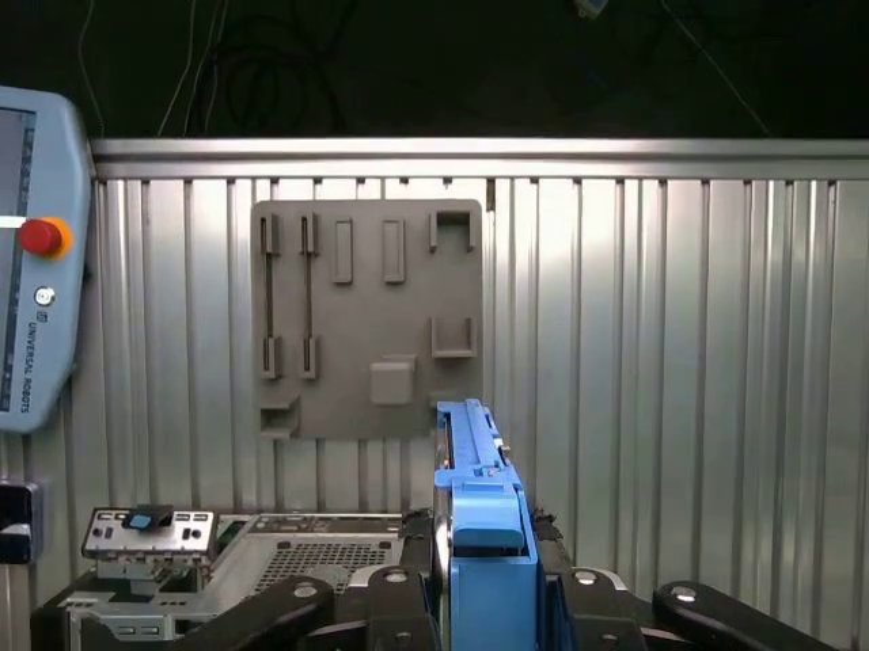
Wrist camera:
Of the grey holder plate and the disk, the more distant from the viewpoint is the grey holder plate.
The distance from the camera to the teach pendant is 454 mm.
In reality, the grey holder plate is 208 mm wide.
